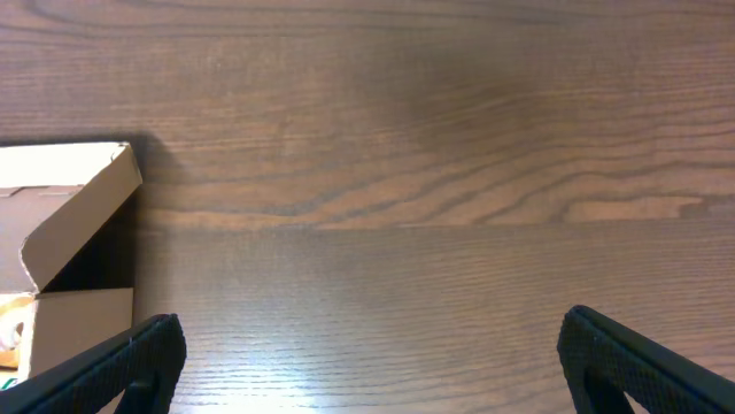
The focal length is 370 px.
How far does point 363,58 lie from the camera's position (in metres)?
0.361

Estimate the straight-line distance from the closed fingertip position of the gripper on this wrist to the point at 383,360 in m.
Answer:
0.244

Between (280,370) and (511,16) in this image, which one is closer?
(280,370)

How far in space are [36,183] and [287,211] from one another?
0.241 metres

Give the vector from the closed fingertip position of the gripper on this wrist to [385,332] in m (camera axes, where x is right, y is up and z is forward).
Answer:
(0.018, -0.075, 0.226)

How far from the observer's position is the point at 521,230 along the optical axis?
0.330m

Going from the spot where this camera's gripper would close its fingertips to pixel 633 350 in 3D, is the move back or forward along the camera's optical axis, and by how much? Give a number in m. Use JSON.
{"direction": "back", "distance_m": 0.025}

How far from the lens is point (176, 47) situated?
0.369m

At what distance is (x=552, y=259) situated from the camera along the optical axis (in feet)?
1.068

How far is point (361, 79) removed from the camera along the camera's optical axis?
0.358 metres

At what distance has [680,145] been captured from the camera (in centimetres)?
33.7

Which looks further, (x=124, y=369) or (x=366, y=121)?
(x=366, y=121)

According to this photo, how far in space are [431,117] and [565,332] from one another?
281mm

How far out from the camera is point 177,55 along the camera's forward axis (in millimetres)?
368

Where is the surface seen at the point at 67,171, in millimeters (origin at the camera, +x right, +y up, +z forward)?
(-274, 31, 341)

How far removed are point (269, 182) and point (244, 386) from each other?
18.0 cm

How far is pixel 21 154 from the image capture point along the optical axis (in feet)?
1.081

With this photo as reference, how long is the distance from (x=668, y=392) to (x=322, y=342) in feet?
0.943

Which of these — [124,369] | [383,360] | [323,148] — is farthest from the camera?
[323,148]

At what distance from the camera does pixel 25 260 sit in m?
0.225

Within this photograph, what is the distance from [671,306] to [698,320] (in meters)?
0.024

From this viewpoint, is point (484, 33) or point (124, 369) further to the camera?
point (484, 33)

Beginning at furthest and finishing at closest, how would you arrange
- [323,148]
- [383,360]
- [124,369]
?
[323,148]
[383,360]
[124,369]

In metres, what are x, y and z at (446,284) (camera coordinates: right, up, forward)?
(0.072, -0.069, 0.325)

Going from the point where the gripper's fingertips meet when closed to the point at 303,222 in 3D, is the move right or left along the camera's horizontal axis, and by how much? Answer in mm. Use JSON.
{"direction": "left", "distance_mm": 54}

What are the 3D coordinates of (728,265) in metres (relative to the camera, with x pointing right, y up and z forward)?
(0.315, -0.052, 0.319)

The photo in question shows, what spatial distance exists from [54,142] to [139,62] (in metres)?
0.112
